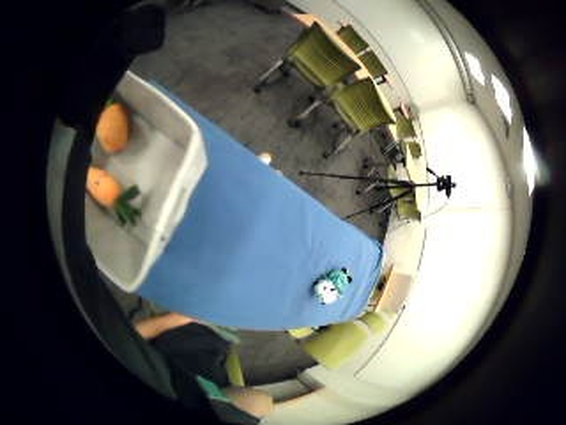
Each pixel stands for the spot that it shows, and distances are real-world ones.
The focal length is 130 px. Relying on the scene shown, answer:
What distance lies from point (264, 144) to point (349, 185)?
37.90 inches

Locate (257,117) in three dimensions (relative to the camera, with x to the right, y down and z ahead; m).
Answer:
(-0.240, -0.692, 0.935)

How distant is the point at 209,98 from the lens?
0.748 m

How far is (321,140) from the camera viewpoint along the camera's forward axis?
1216mm

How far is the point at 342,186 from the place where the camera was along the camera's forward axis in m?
1.311

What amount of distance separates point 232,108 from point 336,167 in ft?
3.559

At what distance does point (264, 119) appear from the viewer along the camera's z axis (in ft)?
3.158

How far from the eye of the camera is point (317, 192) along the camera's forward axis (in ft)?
3.834

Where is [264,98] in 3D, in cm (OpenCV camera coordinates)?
(-20.0, -92.8, 96.0)

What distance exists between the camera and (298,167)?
3.581ft

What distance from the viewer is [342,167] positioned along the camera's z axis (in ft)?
4.294

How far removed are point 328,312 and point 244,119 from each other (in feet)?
4.133

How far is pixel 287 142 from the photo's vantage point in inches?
41.58

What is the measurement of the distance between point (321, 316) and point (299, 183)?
91.7cm

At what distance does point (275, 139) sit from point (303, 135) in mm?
294

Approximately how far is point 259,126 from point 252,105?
214 mm

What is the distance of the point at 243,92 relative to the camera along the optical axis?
872 millimetres

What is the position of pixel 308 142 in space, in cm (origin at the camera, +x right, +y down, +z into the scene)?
(19.5, -56.8, 115.1)
